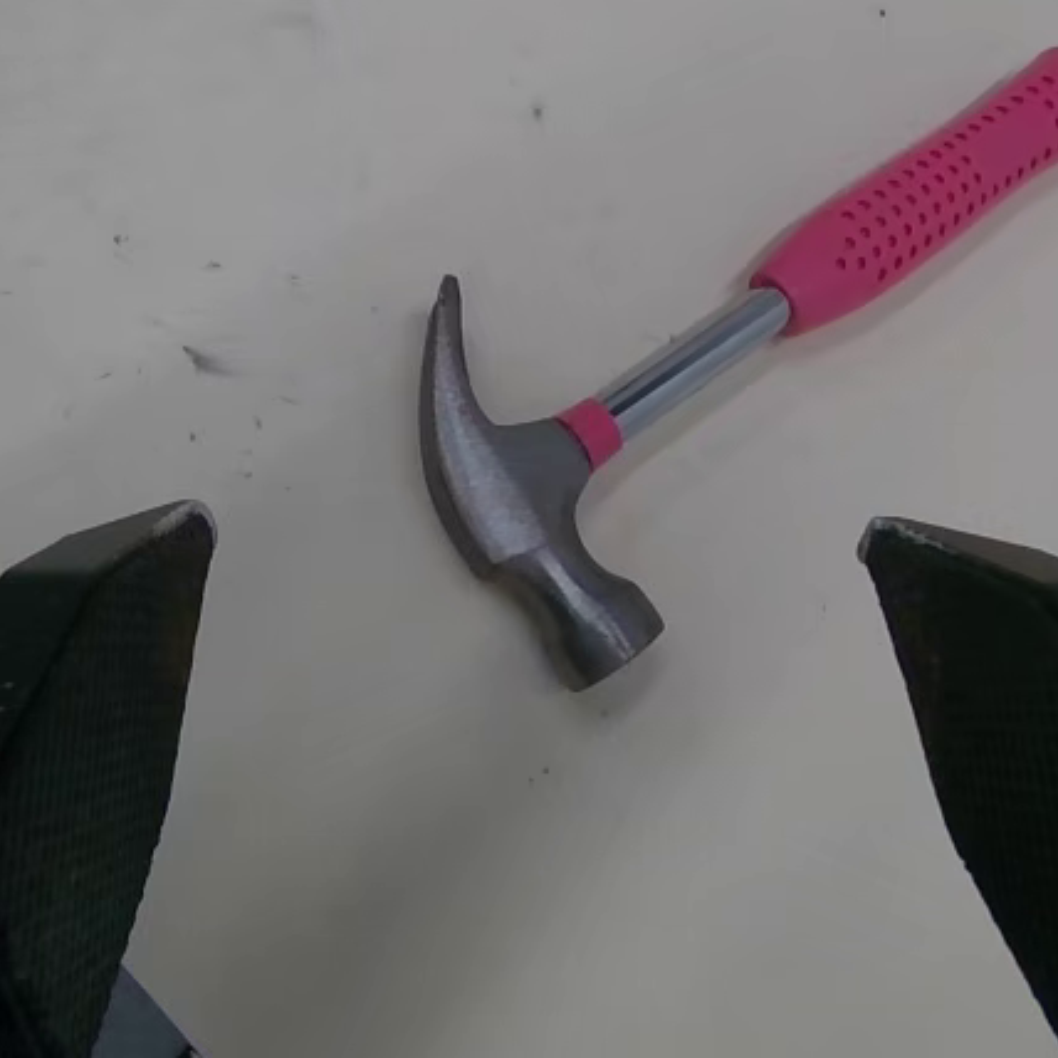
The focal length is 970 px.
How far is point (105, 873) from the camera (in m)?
0.07
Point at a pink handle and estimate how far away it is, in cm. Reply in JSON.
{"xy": [1049, 112], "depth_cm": 20.9}
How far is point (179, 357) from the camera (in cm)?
17.6
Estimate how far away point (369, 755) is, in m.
0.16
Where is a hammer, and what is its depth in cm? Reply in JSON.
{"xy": [505, 483], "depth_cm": 16.5}
